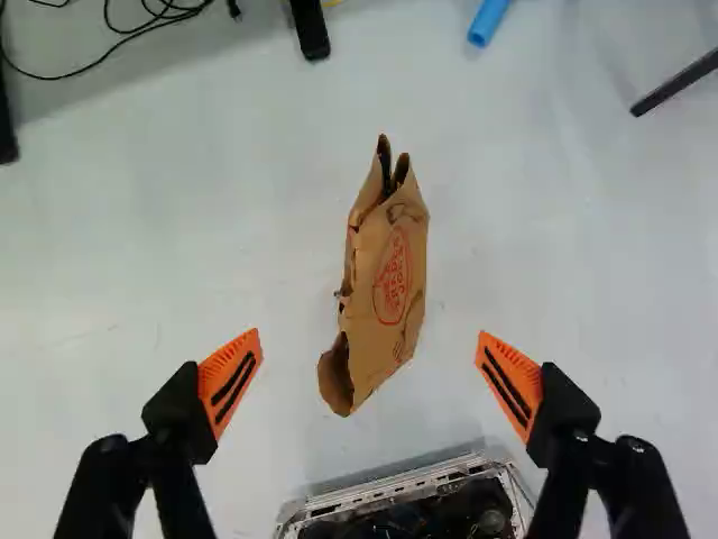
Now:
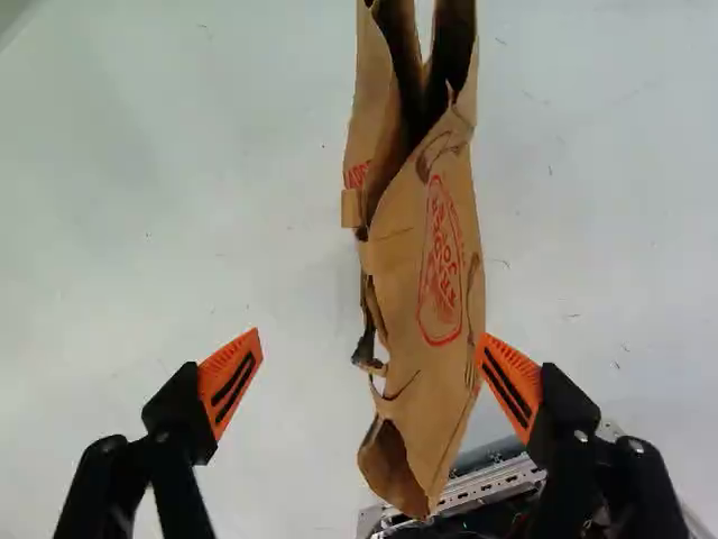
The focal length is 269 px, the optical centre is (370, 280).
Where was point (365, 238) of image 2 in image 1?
[357, 231]
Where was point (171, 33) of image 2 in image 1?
[267, 114]
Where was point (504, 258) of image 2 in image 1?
[440, 302]
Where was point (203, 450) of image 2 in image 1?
on the gripper
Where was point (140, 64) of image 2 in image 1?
[241, 124]
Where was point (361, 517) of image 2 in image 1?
[284, 508]
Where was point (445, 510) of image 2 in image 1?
[361, 507]
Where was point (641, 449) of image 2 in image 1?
on the gripper
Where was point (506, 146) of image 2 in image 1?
[450, 231]
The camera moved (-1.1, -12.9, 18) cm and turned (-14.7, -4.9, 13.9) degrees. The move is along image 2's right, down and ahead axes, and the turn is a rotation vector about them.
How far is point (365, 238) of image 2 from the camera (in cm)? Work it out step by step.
Same point in image 1: (357, 231)
Lens distortion: small
Without the rotation = (357, 231) rotated by (14.7, 4.9, -13.9) degrees = (359, 158)
Parallax in y = 158 - 238 = -80 px
Pixels from centre = 158 - 280 = -122 px
Depth = (focal length * move down - pixels from centre * move ahead) / parallax = (269 * (-12.9) - (-122) * 18) / (-80) = (-3470.1 - (-2196)) / (-80) = -1274.1 / (-80) = 15.9 cm
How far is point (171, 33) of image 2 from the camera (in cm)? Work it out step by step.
Same point in image 1: (267, 114)
Lens distortion: too large to triangulate
Estimated depth ~ 39.7 cm
